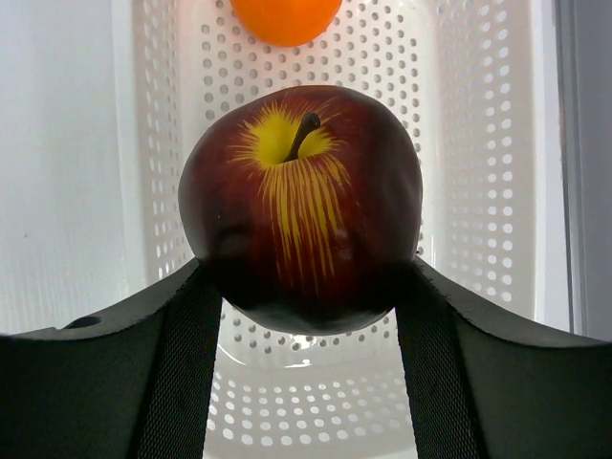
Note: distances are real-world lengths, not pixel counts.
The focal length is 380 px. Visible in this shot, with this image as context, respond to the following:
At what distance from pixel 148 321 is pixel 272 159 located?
0.189 ft

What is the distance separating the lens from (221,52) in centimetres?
26.8

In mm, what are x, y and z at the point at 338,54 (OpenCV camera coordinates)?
(22, -138, 290)

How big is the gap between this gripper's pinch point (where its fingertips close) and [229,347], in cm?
15.8

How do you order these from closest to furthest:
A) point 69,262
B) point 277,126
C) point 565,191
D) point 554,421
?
point 554,421 → point 277,126 → point 69,262 → point 565,191

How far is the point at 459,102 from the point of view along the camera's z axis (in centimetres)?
29.8

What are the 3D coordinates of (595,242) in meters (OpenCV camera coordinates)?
(0.284, 0.011, 0.368)

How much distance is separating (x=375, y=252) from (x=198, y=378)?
70 millimetres

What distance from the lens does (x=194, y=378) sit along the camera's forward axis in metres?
0.116

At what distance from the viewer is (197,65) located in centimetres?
26.1

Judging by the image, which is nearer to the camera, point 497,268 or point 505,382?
point 505,382

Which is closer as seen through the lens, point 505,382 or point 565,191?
point 505,382

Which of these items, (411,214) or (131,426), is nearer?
(131,426)

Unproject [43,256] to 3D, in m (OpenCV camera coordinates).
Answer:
(-0.186, 0.018, 0.258)

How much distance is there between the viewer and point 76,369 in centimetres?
6.7

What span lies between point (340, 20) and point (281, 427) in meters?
0.297

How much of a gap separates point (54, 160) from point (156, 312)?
23.3 centimetres

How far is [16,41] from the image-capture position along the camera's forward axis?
261 millimetres

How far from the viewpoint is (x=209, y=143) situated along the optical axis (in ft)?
0.393

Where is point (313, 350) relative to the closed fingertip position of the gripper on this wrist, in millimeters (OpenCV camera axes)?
(3, 76, 142)

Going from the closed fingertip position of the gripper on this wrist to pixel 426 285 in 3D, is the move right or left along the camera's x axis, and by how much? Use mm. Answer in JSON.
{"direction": "right", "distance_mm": 38}

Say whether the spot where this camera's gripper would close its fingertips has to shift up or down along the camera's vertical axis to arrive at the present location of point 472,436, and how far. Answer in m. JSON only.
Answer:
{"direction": "down", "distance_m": 0.027}

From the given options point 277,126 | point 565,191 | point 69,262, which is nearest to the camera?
point 277,126

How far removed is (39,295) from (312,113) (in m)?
0.248

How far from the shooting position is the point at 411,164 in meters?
0.123

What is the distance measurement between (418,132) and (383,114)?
0.674ft

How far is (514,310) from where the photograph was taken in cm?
25.8
